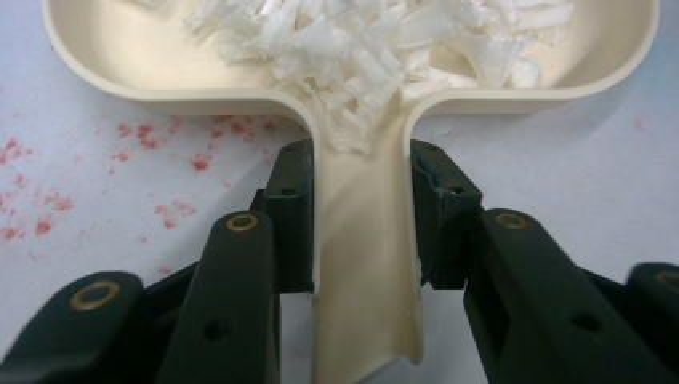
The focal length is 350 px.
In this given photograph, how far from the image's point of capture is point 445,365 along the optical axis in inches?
4.30

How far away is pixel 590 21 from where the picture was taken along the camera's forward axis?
0.108 m

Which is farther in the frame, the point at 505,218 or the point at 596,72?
the point at 596,72

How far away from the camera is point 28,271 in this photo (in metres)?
0.108

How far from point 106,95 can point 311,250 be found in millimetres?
90

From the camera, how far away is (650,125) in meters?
0.119

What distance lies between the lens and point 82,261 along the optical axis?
0.109 meters

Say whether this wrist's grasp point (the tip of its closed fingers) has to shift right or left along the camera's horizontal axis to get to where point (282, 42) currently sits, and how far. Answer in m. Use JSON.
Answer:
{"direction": "left", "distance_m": 0.021}

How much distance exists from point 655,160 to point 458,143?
0.226 ft

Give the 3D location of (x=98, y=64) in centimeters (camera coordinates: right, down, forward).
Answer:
(-7.1, -3.8, 10.1)

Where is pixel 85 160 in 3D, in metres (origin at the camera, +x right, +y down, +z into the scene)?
(-0.083, -0.010, 0.112)

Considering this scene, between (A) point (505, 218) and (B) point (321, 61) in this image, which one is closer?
(A) point (505, 218)

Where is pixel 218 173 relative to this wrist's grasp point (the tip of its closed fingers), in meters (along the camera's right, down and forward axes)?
(-0.044, -0.001, 0.005)

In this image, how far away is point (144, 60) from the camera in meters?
0.107

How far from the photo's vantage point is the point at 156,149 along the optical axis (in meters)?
0.113

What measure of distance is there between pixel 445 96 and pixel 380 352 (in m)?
0.071

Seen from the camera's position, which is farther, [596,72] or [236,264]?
[596,72]

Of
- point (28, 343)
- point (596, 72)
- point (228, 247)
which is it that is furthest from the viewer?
point (596, 72)

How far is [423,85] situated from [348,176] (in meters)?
0.035

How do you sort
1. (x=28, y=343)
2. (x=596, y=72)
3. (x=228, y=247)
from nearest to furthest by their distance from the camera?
(x=28, y=343)
(x=228, y=247)
(x=596, y=72)

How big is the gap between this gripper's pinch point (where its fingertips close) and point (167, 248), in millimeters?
64

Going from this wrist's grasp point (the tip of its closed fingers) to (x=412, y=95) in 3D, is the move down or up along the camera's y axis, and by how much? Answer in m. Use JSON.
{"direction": "up", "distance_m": 0.024}

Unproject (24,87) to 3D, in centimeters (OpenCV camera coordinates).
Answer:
(-10.4, -3.5, 11.4)

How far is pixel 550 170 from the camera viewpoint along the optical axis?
117 mm

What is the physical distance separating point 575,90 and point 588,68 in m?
0.022

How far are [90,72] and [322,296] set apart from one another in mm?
86

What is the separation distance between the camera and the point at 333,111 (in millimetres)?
102
